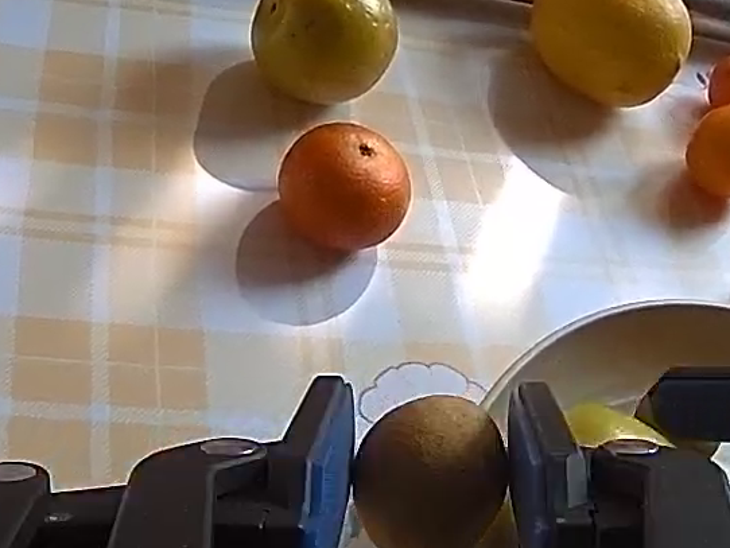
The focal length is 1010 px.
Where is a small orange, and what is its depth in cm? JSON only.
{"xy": [342, 179], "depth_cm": 27.6}
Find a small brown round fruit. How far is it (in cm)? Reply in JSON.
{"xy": [431, 471], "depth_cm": 13.5}
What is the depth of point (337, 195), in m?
0.28
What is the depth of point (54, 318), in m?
0.24
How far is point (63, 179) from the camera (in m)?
0.28
